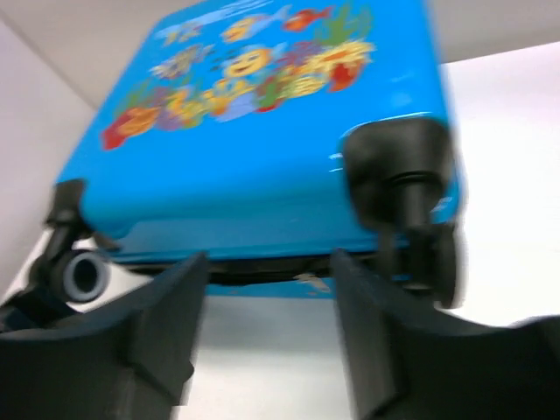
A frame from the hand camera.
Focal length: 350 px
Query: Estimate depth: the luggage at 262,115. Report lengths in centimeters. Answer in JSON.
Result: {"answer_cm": 28}
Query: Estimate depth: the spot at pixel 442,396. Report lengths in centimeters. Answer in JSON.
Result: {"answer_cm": 5}
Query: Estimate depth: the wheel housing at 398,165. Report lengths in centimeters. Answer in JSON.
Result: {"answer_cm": 21}
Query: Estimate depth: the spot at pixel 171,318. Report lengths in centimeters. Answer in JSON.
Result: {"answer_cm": 10}
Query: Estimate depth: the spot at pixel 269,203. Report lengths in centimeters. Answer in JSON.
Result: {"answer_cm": 25}
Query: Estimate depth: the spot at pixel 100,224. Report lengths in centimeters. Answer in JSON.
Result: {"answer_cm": 31}
